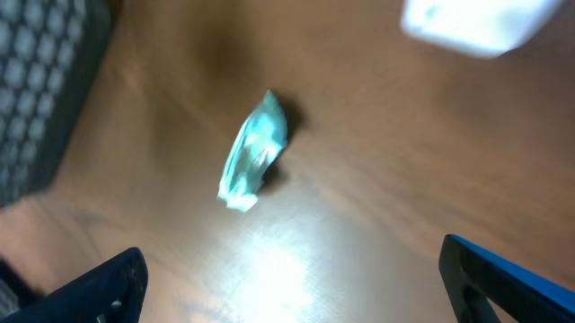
**Question:** How far to the left or right of where the gripper is pointing is the green packet?
**Answer:** 2.4 cm to the left.

**Question:** Suppose you drive the end effector forward by 40 cm. Would you still come up short of the green packet?
**Answer:** No.

